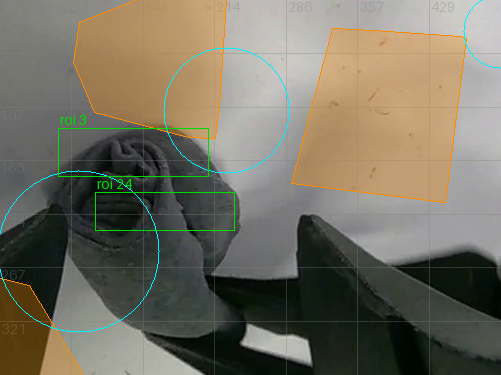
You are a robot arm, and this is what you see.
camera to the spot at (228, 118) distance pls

About 22.1 cm.

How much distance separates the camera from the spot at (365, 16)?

About 24.8 cm.

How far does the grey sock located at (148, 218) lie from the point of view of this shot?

About 17.2 cm.

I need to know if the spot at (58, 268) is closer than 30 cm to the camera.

Yes.

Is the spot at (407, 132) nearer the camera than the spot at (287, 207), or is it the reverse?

The spot at (287, 207).

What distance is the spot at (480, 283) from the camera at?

About 17.3 cm.

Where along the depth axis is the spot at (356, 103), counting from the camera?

About 27.5 cm.

